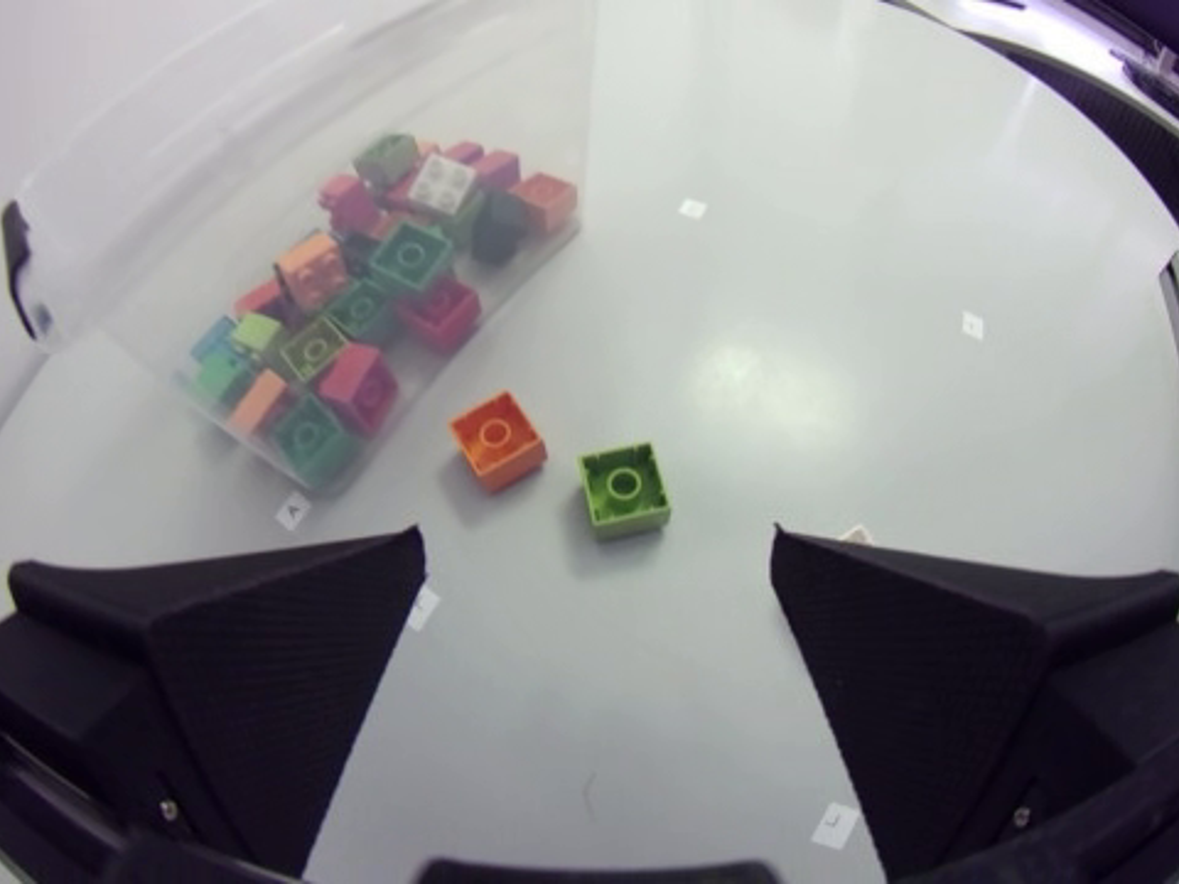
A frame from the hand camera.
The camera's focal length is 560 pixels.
In the camera's view, which way would the orange duplo brick @ (497, 438) need to slide to line up with the green duplo brick @ (315, 443): left or right? left
To crop the green duplo brick @ (315, 443) out of this picture while leaving the orange duplo brick @ (497, 438) in, which edge, right or left, should the crop come from? left
